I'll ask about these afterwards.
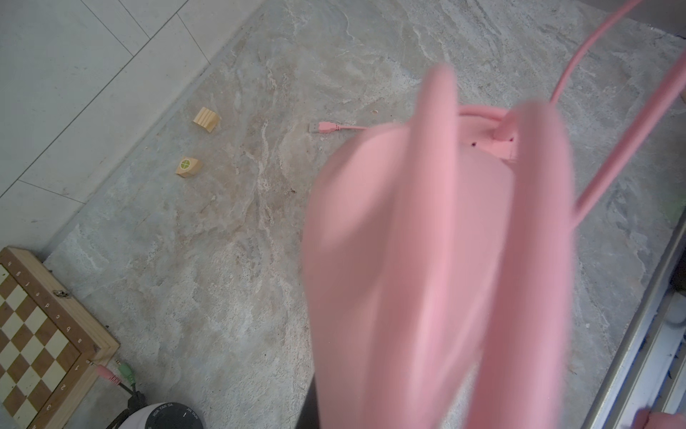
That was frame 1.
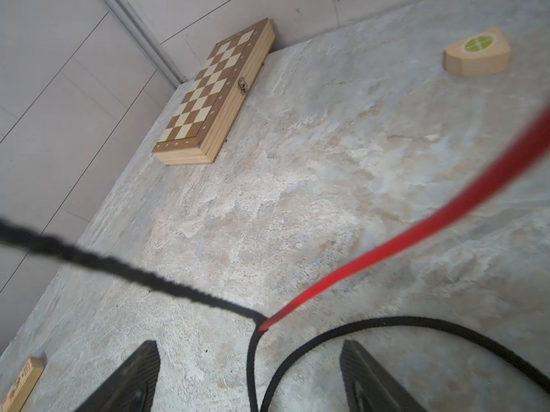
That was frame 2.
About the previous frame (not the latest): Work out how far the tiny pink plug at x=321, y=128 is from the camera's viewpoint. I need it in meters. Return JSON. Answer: {"result_m": 0.381}
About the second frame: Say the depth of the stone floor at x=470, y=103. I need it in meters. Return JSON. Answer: {"result_m": 0.191}
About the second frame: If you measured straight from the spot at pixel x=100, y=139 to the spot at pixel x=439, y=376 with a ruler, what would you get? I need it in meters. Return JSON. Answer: {"result_m": 0.619}
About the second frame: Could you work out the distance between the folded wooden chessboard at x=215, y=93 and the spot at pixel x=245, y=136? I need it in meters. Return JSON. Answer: {"result_m": 0.091}
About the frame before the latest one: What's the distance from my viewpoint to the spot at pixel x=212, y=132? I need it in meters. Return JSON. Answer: {"result_m": 0.411}
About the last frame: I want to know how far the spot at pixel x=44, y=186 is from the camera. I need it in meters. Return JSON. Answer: {"result_m": 0.404}
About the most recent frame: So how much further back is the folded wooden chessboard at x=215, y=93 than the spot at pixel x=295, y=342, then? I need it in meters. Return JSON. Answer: {"result_m": 0.184}
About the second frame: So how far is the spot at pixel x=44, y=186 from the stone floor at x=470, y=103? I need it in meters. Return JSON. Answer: {"result_m": 0.626}
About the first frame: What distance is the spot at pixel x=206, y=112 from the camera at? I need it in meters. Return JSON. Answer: {"result_m": 0.405}
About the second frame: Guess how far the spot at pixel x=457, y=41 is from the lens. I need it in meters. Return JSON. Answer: {"result_m": 0.225}
